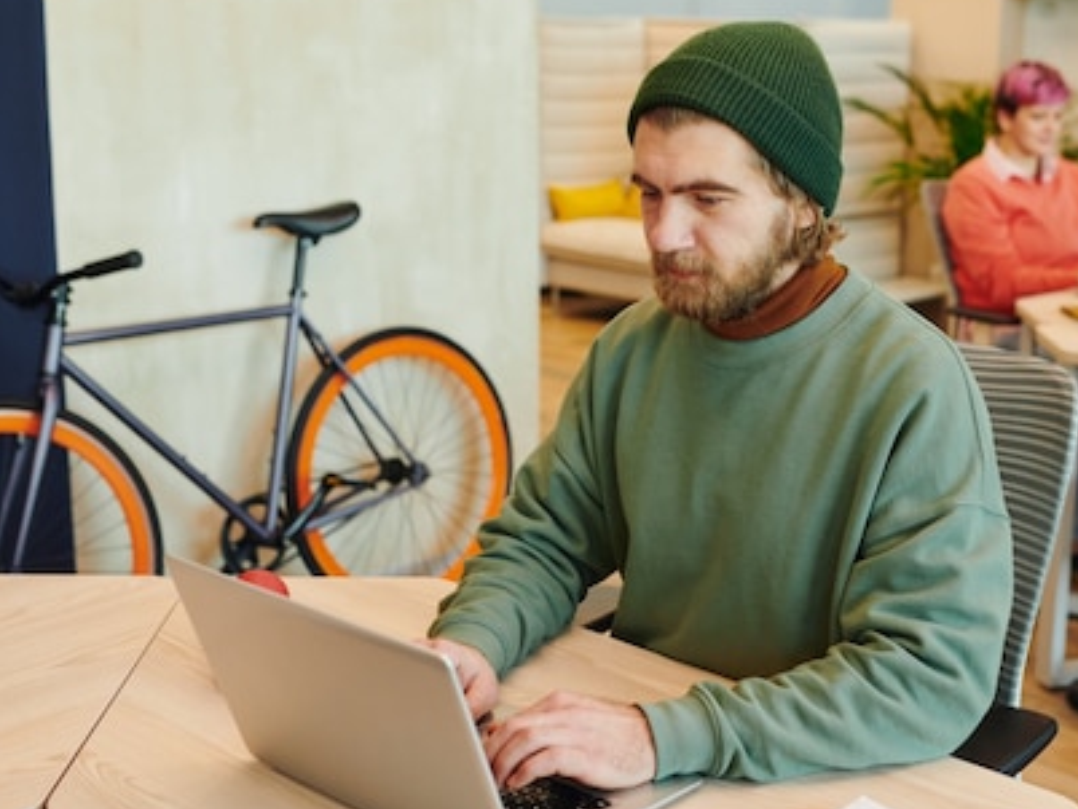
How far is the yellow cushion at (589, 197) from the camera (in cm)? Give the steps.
Endpoints: (548, 205), (630, 196)
True size ≈ 40.3 cm
Size in pixels = √((630 − 548)² + (205 − 196)²) = 82 px
Focal length ≈ 1670 px
Depth = focal length × true size / size in pixels = 1670 × 40.3 / 82 = 820.7 cm
